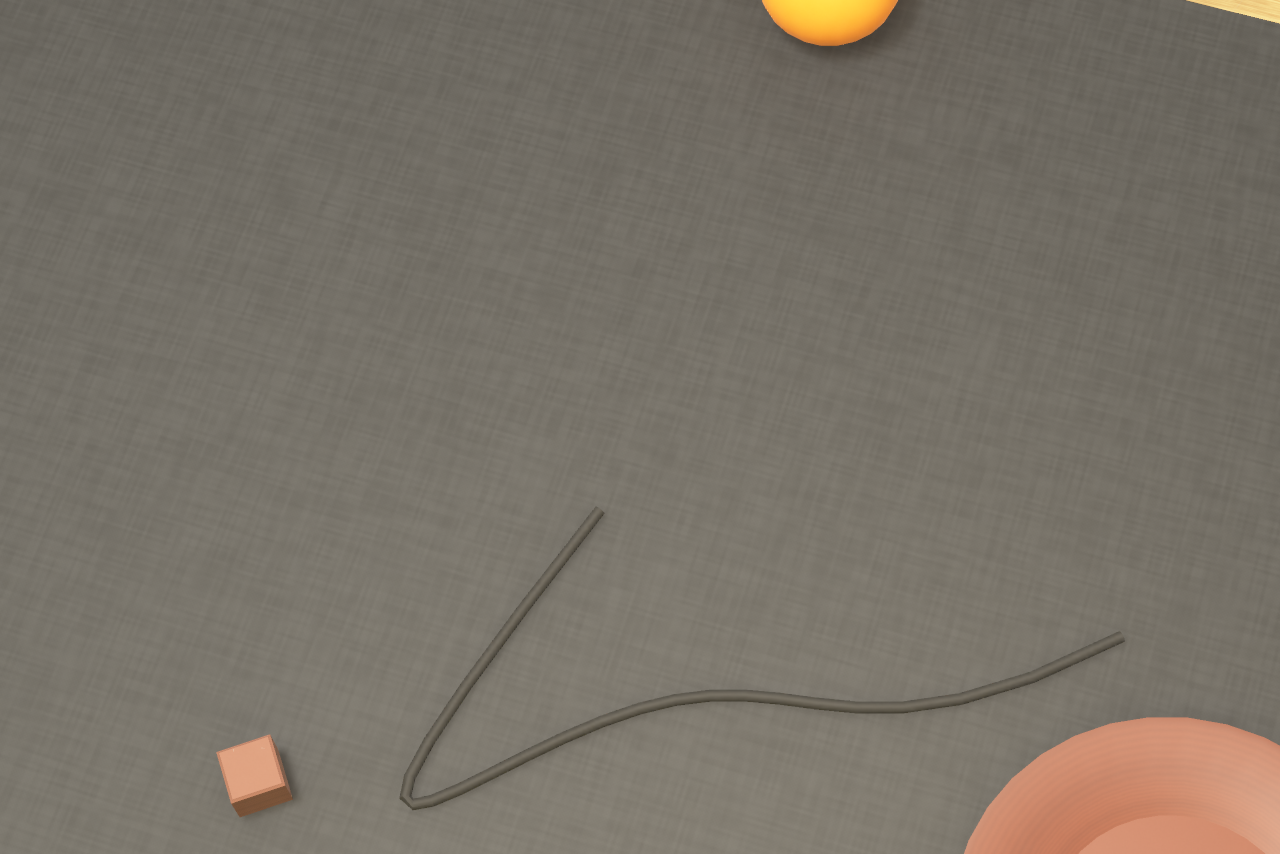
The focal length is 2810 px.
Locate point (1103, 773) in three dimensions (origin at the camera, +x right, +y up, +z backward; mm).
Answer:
(227, -169, -1373)

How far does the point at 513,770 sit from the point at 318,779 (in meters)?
0.097

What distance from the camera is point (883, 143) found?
1530 mm

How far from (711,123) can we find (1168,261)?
258mm

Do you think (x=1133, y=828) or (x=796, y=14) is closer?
(x=1133, y=828)

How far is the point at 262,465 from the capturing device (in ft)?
4.818

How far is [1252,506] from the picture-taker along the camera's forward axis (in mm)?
1438

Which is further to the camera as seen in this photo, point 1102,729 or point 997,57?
point 997,57

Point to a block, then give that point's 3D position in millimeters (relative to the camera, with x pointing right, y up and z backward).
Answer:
(254, 775), at (-188, -170, -1372)

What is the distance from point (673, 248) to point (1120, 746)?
14.14 inches

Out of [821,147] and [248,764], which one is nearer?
[248,764]

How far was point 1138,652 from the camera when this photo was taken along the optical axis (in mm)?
1409

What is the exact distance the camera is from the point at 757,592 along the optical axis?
56.28 inches

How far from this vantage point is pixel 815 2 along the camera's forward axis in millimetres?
1500

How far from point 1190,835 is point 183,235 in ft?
2.030

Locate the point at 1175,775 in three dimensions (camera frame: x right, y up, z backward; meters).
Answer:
(0.262, -0.170, -1.372)

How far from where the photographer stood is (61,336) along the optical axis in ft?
4.931

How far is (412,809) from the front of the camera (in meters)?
1.387
